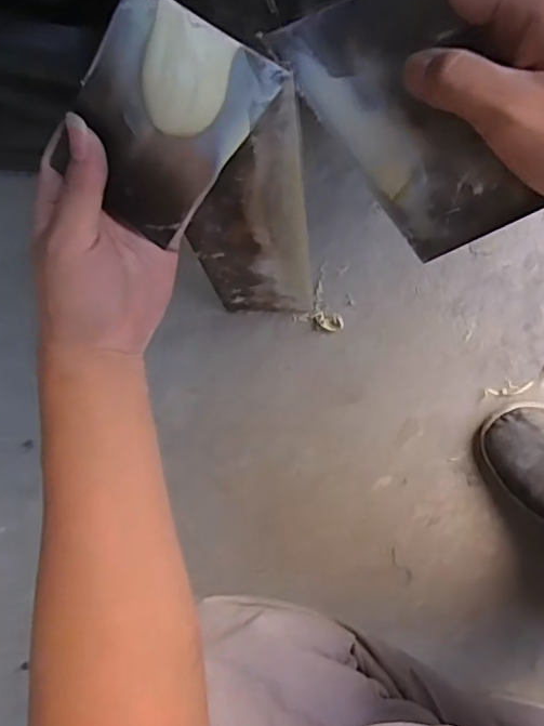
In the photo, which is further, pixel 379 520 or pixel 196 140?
pixel 379 520

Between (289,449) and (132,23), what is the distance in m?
0.442

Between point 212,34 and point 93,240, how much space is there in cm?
11.5

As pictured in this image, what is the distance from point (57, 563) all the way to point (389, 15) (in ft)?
0.988

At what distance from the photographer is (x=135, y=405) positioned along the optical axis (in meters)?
0.343

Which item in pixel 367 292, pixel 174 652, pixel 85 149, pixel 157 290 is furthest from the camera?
pixel 367 292

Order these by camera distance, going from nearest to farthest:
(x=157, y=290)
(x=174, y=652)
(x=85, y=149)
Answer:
(x=85, y=149), (x=174, y=652), (x=157, y=290)

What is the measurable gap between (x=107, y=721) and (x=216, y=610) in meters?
0.120

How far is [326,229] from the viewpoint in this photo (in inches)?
23.70

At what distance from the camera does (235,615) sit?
0.393 m

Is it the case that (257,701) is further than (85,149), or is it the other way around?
(257,701)

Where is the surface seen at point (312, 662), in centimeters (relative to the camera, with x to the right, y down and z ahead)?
(2.4, 17.9, 36.7)

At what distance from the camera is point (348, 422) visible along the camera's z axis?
61.6cm

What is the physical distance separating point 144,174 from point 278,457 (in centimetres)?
37.0

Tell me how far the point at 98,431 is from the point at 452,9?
0.259 m

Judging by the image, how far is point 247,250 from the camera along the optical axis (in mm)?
474

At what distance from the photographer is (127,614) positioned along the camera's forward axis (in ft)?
1.013

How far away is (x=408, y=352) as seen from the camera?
0.606 metres

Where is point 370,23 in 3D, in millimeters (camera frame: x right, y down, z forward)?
(42, -145, 255)

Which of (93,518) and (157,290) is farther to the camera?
(157,290)

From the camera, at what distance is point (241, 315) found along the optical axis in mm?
617

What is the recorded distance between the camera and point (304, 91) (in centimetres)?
28.4

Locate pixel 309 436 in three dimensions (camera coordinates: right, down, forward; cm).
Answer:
(3.9, 7.5, 62.0)
